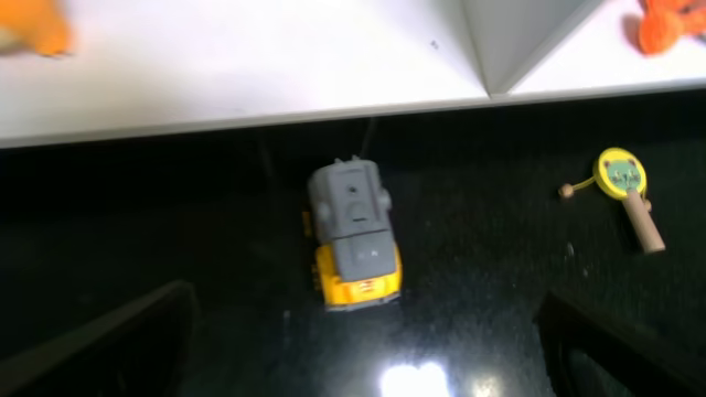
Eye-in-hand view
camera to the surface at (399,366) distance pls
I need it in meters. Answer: 0.279 m
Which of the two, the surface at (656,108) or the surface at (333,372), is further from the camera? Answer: The surface at (656,108)
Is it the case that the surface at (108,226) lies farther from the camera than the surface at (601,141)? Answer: No
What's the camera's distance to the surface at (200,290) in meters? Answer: 0.272 m
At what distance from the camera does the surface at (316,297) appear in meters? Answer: 0.283 m
